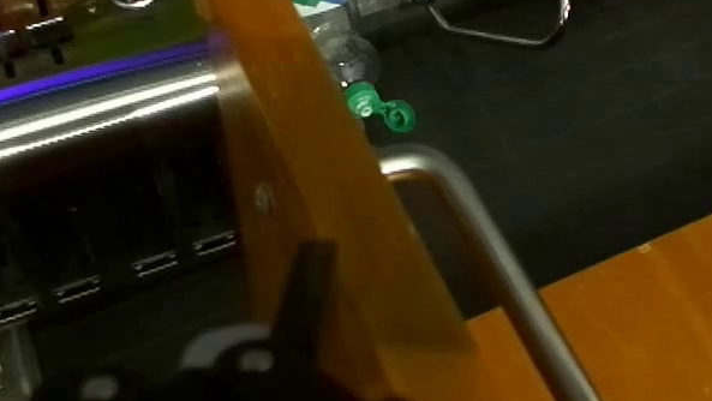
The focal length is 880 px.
**Give me the range from the camera to the surface at column 87, row 13.**
It's about 70.0 cm away.

**Taking the surface at column 305, row 0 as the reference, how far behind it is the surface at column 608, row 107 in depth?**
Around 19.4 cm, I think.

**Please report how much more distance separates the camera from the surface at column 706, row 133 than from the surface at column 121, row 7.**
The surface at column 706, row 133 sits 23.4 cm further back.

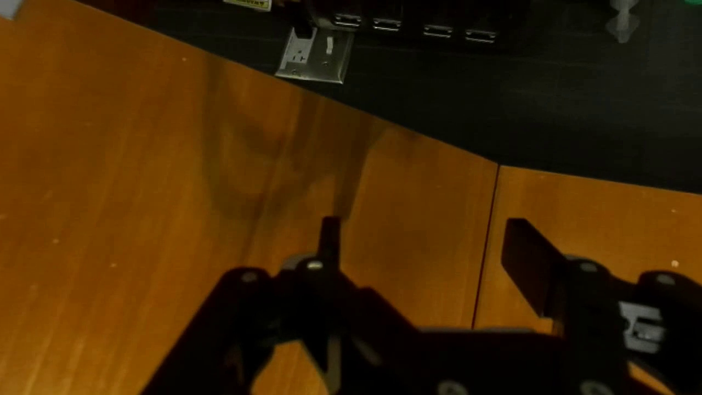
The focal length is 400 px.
**Give me the range from the camera to the surface at column 259, row 69.**
It's about 68.3 cm away.

**Please report how much more distance separates the camera from the surface at column 592, row 151 than from the surface at column 136, row 72.**
The surface at column 592, row 151 sits 37.0 cm further back.

